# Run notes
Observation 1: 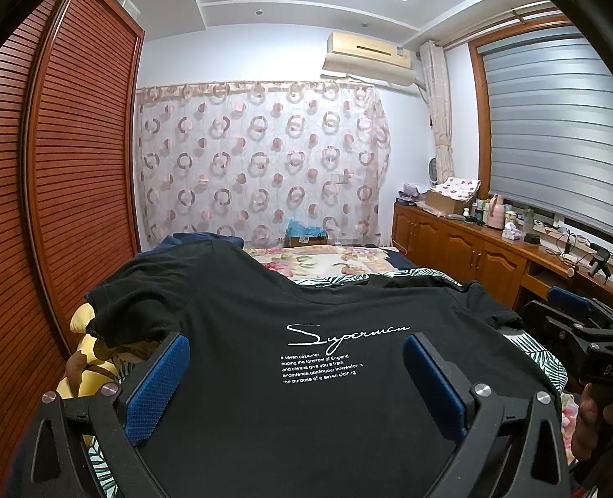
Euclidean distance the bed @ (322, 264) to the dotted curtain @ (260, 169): 1.08 meters.
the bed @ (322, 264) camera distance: 1.33 meters.
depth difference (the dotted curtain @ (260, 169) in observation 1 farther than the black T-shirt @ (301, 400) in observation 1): 1.76 meters.
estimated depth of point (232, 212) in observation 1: 2.04 meters.
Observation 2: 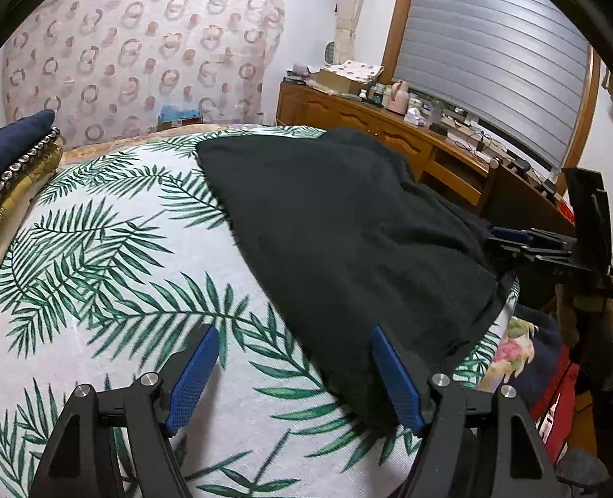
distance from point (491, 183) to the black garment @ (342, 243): 0.73 meters.
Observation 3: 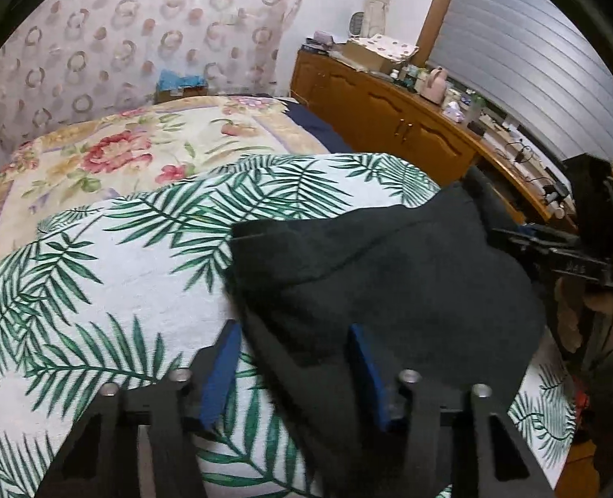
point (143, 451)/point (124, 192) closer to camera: Point (143, 451).
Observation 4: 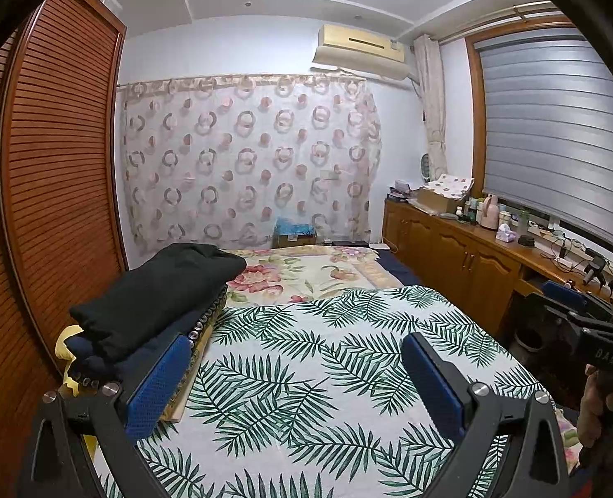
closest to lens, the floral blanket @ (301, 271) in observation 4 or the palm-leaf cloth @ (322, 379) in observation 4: The palm-leaf cloth.
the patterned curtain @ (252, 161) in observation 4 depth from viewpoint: 1.90 meters.
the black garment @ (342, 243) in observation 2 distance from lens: 0.17 meters.
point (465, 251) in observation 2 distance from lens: 0.20 meters.
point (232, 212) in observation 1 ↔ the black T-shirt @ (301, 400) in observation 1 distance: 1.96 meters.
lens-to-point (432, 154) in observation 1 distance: 2.14 meters.
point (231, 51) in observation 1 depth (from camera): 1.64 meters.
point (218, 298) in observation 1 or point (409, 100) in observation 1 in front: Point (218, 298) in observation 1.
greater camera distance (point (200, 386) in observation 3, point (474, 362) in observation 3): Point (474, 362) in observation 3.
